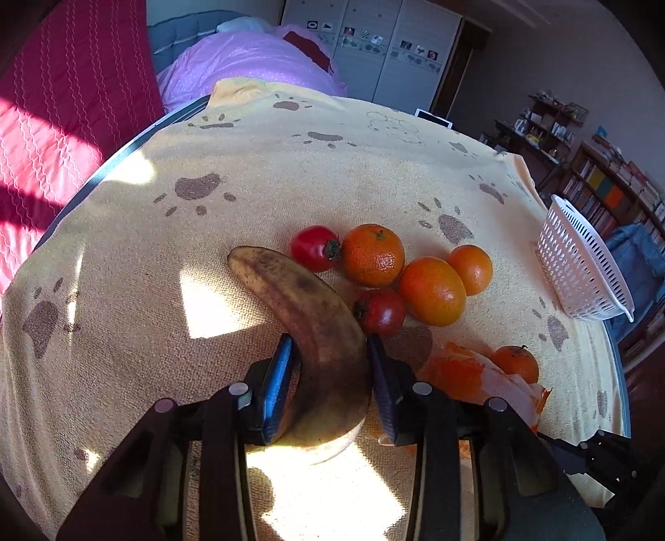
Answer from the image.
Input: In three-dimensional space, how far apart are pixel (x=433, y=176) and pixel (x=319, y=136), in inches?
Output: My estimate is 5.7 in.
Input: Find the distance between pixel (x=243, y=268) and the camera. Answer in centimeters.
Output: About 13.0 cm.
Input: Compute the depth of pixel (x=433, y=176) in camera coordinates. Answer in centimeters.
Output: I'd say 27.5 cm.
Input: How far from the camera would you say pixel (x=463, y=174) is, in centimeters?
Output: That's 30.8 cm.
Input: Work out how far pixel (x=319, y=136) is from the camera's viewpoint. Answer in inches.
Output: Pixel (x=319, y=136) sits about 10.9 in away.
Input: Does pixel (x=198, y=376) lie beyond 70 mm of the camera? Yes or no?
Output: Yes.
